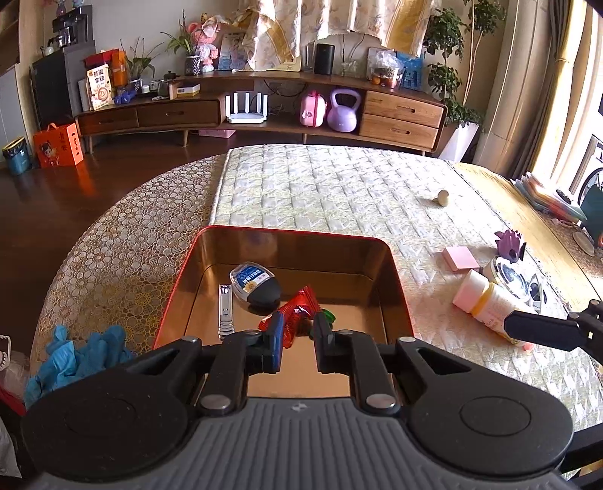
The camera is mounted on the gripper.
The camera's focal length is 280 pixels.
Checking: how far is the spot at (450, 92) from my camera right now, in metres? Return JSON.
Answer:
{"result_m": 1.44}
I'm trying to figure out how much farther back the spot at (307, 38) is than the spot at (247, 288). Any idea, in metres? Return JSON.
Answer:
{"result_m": 1.09}
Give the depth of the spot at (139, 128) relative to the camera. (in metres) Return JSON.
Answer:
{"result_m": 1.54}
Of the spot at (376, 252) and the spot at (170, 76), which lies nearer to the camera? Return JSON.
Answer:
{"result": "spot at (376, 252)"}
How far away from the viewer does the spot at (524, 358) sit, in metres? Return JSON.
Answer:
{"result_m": 0.23}
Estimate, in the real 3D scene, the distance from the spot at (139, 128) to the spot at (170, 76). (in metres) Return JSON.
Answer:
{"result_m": 0.41}
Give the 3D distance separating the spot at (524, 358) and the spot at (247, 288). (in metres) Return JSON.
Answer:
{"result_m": 0.33}
